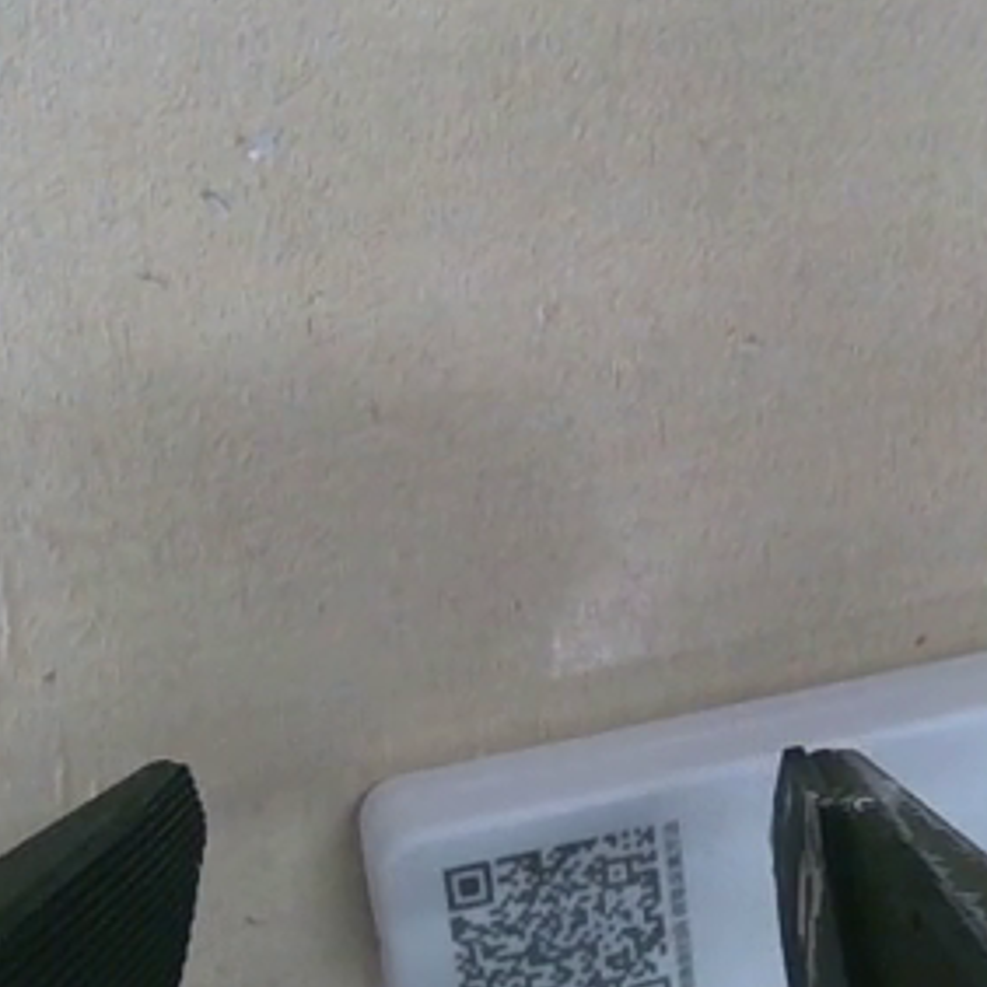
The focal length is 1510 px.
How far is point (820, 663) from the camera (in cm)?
20.0
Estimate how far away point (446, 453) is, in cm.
18.2
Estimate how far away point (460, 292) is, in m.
0.178
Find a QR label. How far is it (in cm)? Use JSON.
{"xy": [568, 915], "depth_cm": 17.4}
